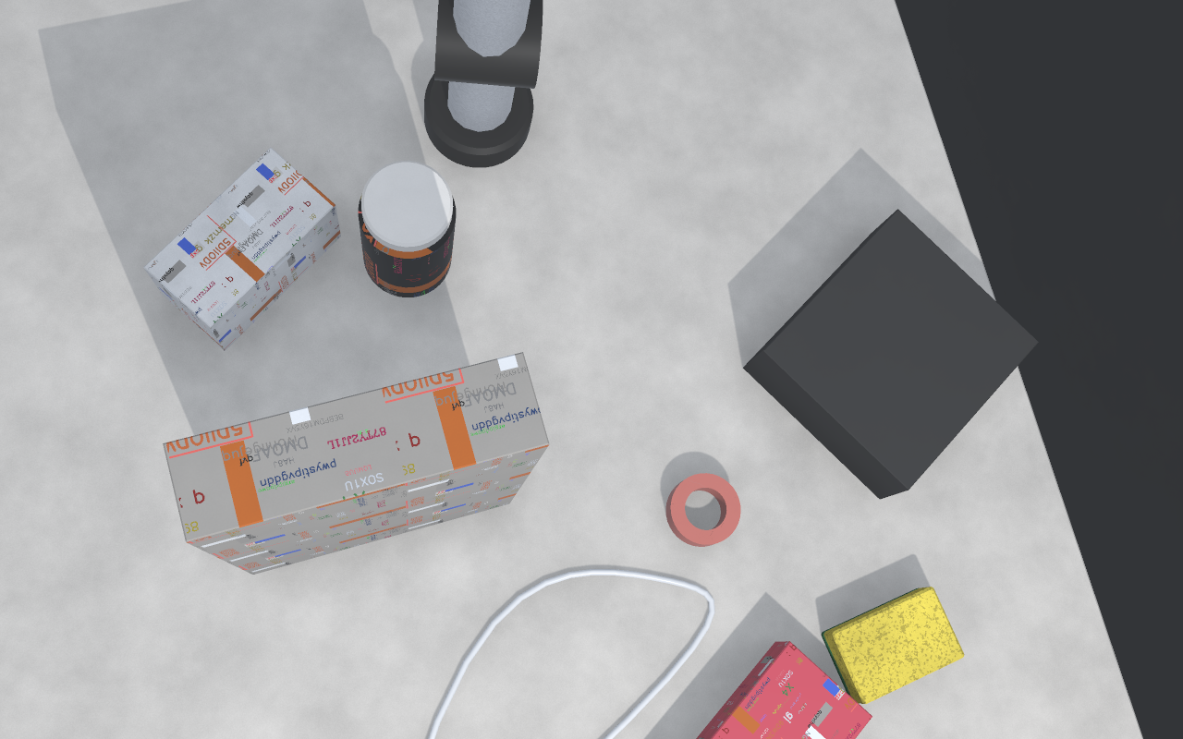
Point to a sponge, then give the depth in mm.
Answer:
(892, 645), 954 mm

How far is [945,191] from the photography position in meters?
1.072

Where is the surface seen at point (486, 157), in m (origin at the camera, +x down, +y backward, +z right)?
(-0.164, -0.996, -0.081)

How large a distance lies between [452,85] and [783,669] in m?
0.487

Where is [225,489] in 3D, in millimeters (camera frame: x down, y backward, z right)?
(61, -659, -187)

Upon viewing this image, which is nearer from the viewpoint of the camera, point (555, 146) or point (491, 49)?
point (491, 49)

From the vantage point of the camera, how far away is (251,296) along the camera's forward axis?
0.919 meters

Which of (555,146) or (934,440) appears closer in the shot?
(934,440)

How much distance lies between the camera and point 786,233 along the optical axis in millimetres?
1044

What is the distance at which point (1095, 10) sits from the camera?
104.7cm

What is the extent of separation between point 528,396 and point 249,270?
0.308 metres

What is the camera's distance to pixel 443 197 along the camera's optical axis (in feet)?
2.881

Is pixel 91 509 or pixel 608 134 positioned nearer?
pixel 91 509

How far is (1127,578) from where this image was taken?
1199 mm

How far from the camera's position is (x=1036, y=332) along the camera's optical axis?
1.252 meters

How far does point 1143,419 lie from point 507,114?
605mm

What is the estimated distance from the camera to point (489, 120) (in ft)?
3.190

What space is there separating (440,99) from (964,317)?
43.4 centimetres
